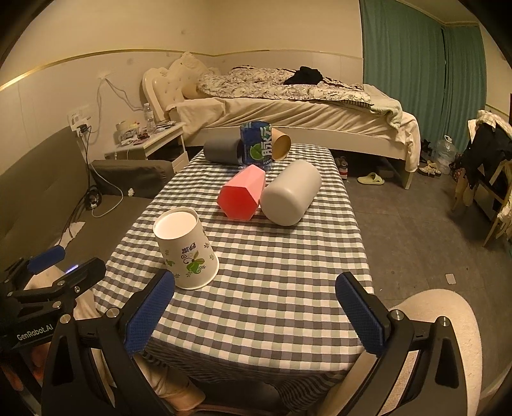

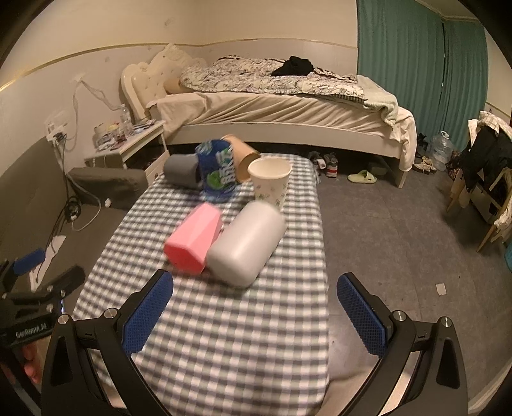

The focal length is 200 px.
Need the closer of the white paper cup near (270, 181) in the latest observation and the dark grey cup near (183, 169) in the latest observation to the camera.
The white paper cup.

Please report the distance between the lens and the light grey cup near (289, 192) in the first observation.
0.261 m.

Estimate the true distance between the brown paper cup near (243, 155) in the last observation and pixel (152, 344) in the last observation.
0.356 m.

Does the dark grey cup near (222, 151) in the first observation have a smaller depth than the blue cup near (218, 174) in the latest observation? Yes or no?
No.

